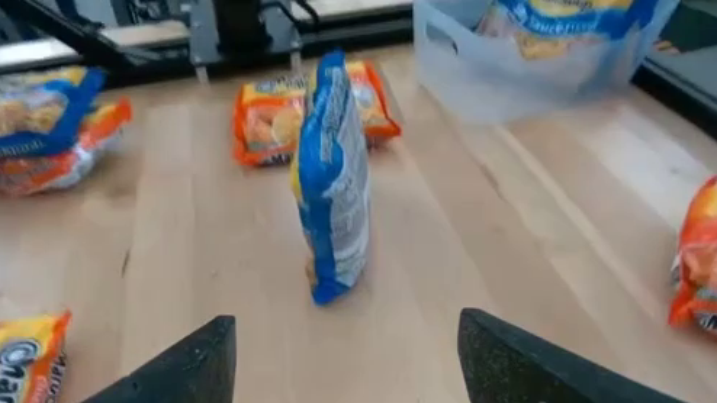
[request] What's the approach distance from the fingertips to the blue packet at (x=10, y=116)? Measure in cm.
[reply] Roughly 28.6 cm.
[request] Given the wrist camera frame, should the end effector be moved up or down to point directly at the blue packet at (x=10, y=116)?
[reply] Up in the wrist-cam view.
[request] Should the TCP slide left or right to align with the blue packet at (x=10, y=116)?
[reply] Left!
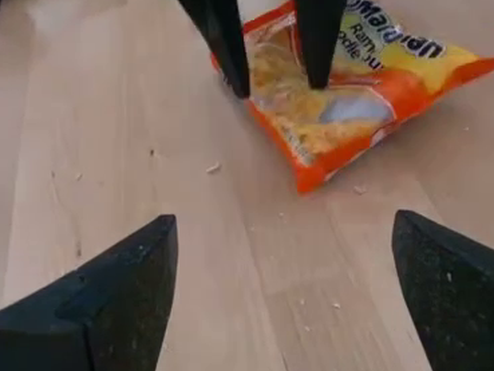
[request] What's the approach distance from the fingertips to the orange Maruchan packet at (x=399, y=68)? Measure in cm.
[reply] Roughly 14.9 cm.
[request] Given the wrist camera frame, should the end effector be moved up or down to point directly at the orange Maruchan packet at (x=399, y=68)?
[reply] Up in the wrist-cam view.
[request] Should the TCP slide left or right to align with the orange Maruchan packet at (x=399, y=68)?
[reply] Right!
